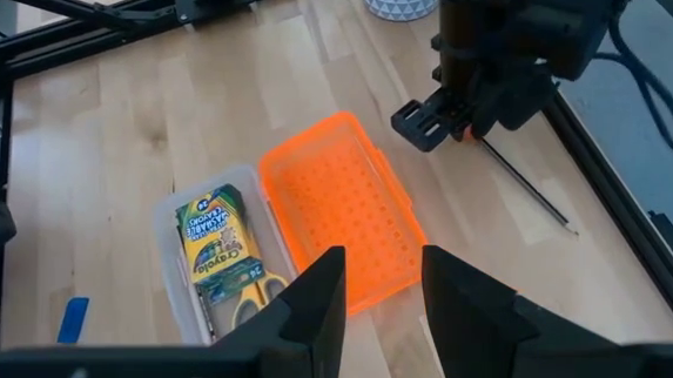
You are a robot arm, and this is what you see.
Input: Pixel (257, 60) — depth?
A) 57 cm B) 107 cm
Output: A)
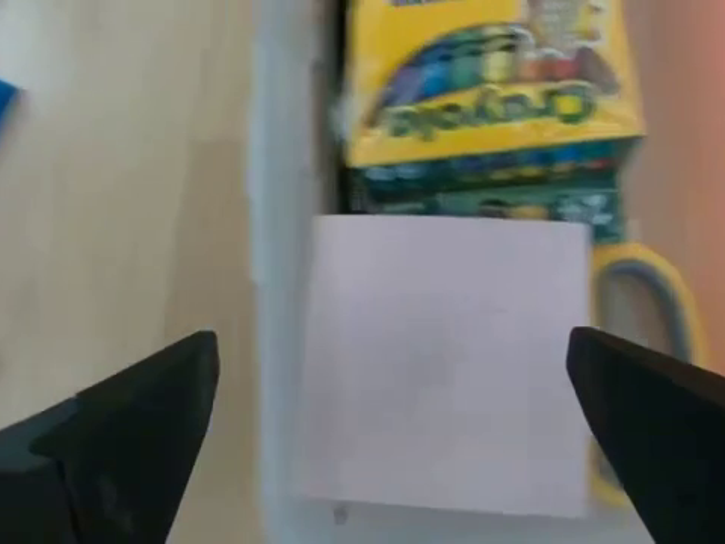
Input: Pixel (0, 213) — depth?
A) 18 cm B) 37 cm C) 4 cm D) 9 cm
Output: A)
